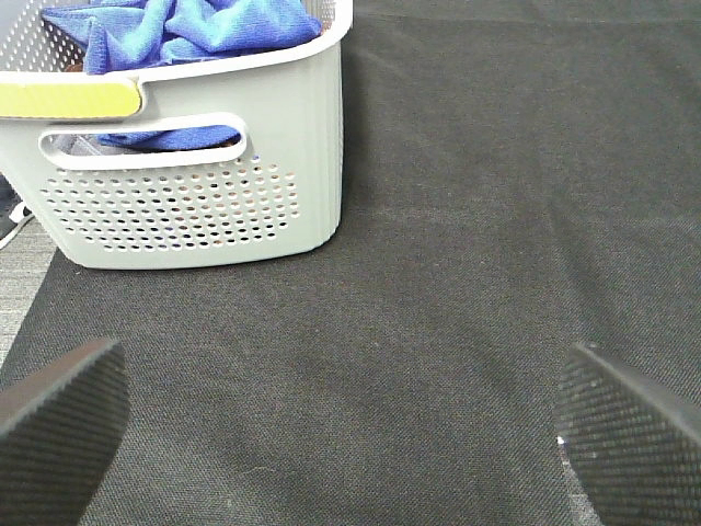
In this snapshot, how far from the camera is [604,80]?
601 mm

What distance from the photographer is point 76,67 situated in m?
0.514

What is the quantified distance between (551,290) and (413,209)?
134mm

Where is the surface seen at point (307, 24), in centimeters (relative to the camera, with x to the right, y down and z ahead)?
(-4.0, -20.8, 52.7)

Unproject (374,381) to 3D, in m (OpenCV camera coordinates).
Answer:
(0.018, 0.100, 0.379)

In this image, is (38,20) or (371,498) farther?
(38,20)

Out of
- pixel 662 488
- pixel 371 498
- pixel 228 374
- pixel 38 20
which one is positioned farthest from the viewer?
pixel 38 20

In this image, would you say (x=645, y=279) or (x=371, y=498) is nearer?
(x=371, y=498)

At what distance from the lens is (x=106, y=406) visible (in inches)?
4.30

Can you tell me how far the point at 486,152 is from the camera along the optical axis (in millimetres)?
530

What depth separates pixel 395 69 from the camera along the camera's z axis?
62.4 centimetres

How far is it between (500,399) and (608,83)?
1.322 feet

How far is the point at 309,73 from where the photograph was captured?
1.025ft

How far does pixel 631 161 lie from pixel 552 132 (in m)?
0.078

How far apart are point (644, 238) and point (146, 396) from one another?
41.0 centimetres

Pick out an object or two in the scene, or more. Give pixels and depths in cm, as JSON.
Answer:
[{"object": "towel", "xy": [187, 26], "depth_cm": 50.8}, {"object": "perforated basket", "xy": [220, 209], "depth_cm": 38.6}]

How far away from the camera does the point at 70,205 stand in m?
0.374

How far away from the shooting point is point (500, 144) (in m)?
0.538
